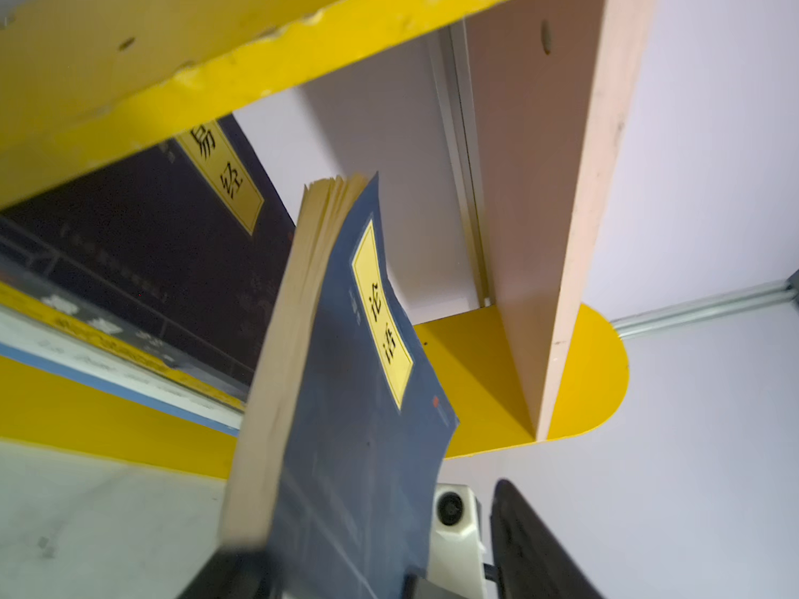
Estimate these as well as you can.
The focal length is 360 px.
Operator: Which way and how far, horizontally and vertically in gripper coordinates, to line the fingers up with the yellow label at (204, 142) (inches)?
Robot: left 4.0 inches and up 2.7 inches
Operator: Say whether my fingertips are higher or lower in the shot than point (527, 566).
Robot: higher
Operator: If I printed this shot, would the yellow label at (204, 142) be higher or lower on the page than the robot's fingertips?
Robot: higher
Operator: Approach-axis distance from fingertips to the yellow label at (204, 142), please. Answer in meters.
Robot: roughly 0.153 meters
